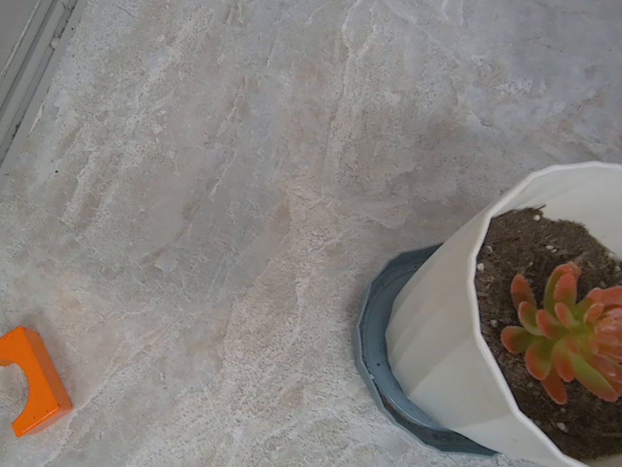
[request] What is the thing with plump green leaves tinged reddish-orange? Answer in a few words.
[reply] A succulent plant
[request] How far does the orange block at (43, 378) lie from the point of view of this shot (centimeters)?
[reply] I'd say 22.0 centimetres.
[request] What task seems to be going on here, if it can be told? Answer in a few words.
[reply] Unclear, possibly tending a potted plant
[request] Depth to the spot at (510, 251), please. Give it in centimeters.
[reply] 26.0 centimetres, roughly.
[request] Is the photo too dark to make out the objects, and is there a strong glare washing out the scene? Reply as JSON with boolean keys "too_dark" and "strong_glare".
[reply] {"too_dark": false, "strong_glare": false}
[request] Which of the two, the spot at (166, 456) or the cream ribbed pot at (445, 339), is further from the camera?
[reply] The spot at (166, 456).
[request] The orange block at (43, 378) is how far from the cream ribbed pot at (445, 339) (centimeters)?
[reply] ~23.1 centimetres
